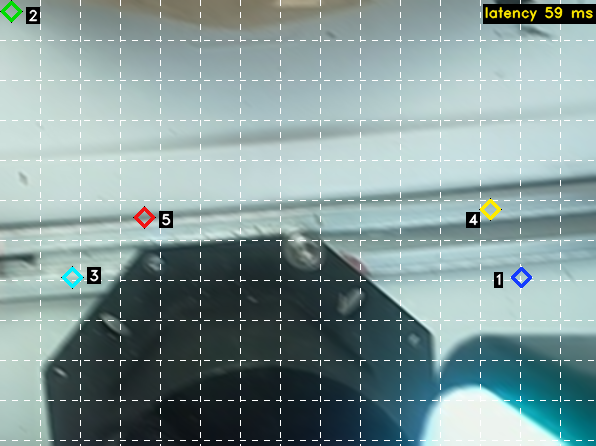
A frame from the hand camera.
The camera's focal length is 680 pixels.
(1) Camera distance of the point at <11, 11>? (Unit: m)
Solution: roughly 0.270 metres
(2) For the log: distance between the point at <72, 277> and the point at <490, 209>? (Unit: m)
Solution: roughly 0.183 metres
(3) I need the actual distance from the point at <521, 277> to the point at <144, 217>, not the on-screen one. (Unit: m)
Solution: roughly 0.166 metres
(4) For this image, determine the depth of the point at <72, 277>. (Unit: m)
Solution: roughly 0.288 metres
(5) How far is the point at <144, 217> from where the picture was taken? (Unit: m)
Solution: roughly 0.287 metres
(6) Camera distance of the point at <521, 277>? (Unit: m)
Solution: roughly 0.318 metres
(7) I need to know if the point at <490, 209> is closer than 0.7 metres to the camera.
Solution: yes
